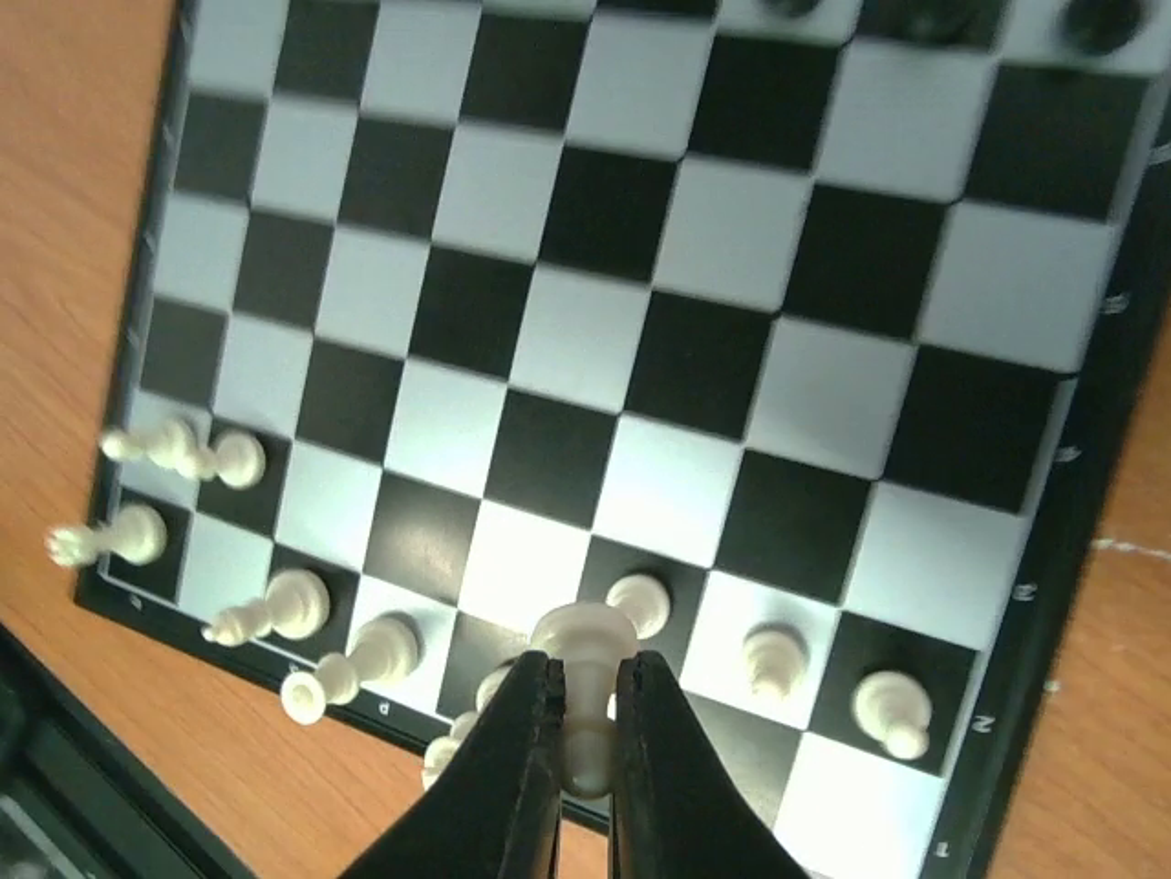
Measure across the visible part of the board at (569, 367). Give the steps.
Real span ~ 27.5 cm
Opposite edges: (129, 292), (1115, 461)
Span in the image = sqrt((1115 - 129)**2 + (461 - 292)**2) = 1000 px
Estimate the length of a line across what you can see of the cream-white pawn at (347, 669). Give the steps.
Real span ~ 3.9 cm
Opposite edges: (282, 703), (414, 636)
Span in the image = sqrt((414 - 282)**2 + (703 - 636)**2) = 148 px
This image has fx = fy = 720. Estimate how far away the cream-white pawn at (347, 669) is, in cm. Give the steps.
Distance from the camera = focal length * real span / span in the image = 720 * 3.9 / 148 = 19.0 cm
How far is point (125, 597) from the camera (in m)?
0.232
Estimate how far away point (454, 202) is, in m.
0.192
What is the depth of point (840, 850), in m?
0.170
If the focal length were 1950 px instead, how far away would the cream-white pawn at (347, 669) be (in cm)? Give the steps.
Distance from the camera = focal length * real span / span in the image = 1950 * 3.9 / 148 = 51.4 cm
